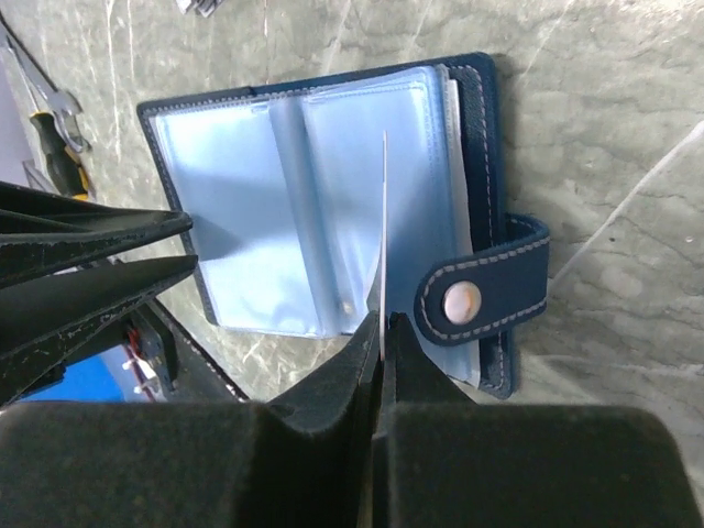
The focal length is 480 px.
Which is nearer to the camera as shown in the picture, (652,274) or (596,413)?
(596,413)

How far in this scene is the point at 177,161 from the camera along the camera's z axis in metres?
0.198

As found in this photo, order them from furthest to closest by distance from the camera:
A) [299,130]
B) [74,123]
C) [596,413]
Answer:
1. [74,123]
2. [299,130]
3. [596,413]

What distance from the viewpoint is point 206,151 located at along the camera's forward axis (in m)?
0.188

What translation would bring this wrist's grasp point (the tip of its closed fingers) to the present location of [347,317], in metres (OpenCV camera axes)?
(-0.013, 0.003, 0.042)

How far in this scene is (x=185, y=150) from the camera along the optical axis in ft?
0.635

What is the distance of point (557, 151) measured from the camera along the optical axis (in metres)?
0.113

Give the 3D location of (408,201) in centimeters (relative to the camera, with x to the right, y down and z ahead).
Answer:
(1.7, -1.9, 14.2)

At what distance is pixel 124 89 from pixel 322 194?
21.3cm

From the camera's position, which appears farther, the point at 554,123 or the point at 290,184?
the point at 290,184

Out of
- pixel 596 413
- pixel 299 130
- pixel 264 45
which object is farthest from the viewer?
pixel 264 45

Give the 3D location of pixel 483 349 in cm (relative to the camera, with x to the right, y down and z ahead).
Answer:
(4.1, 2.6, 14.4)

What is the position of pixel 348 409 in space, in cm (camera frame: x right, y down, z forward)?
(0.0, 2.3, 7.5)

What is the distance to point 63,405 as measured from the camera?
0.119ft

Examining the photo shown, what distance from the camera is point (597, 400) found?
0.417 ft

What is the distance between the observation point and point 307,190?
0.566 ft

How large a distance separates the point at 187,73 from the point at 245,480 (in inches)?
9.87

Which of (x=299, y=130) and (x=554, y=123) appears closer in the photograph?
(x=554, y=123)

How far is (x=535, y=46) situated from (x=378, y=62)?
54 millimetres

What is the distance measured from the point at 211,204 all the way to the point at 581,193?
14.2 centimetres

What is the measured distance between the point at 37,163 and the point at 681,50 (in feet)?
2.191

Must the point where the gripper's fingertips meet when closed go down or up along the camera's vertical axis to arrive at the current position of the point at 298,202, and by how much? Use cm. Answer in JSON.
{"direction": "up", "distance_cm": 4.0}

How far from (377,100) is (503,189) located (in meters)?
0.045

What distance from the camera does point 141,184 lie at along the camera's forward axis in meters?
0.354

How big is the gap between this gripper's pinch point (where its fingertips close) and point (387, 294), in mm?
11

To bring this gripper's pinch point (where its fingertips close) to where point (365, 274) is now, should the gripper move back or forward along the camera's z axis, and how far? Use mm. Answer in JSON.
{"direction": "forward", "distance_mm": 25}

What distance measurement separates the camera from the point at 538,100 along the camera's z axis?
11.2 cm
